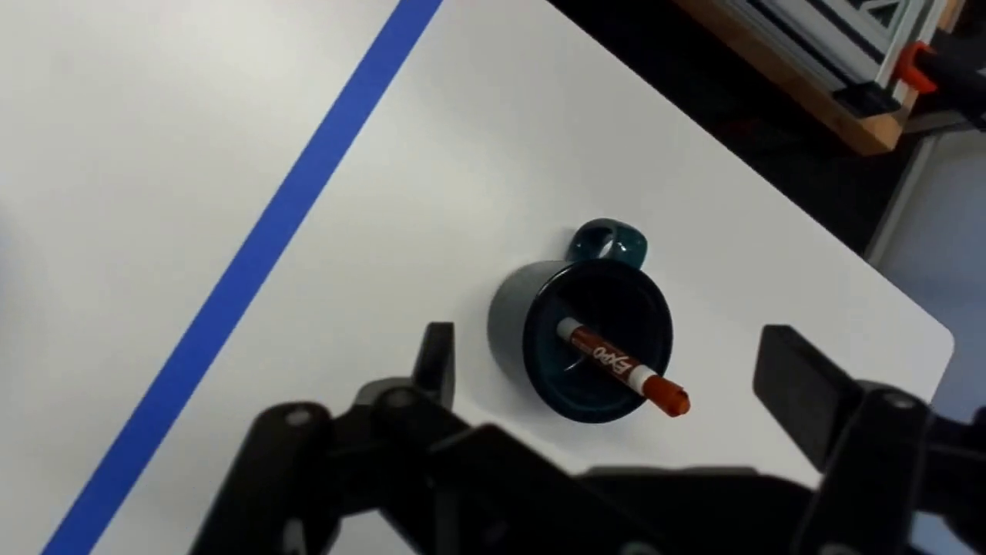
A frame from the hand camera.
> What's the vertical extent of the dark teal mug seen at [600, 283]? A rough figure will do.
roughly 4 inches
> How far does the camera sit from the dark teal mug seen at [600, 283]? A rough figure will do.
roughly 15 inches
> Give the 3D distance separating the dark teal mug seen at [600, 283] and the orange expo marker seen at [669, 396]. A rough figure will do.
roughly 3 inches
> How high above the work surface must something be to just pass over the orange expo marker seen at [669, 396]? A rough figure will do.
roughly 5 inches
